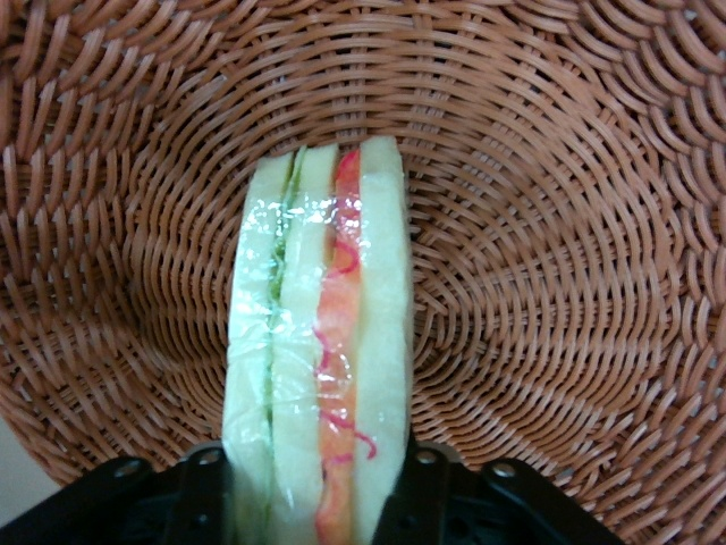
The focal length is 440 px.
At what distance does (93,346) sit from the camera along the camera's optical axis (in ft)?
0.606

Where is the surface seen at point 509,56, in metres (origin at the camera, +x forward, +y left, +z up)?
(0.136, -0.045, 0.069)

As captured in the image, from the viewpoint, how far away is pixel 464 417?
0.193 metres

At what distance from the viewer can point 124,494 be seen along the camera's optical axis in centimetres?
10.0

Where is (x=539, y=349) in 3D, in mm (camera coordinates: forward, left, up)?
(176, -70, -28)

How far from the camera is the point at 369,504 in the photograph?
0.102 m

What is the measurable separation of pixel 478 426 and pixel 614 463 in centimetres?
5.6

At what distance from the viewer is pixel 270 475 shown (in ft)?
0.341

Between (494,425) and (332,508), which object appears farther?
(494,425)

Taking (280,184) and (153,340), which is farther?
(153,340)

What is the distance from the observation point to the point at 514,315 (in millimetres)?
171

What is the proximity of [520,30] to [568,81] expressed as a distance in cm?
2.2

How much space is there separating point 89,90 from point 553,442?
0.717ft

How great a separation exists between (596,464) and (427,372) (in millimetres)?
81

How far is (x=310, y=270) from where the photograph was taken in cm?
11.1

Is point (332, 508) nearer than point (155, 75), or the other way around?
point (332, 508)

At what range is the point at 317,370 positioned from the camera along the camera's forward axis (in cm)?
10.6

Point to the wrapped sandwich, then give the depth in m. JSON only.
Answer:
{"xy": [322, 353], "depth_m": 0.107}
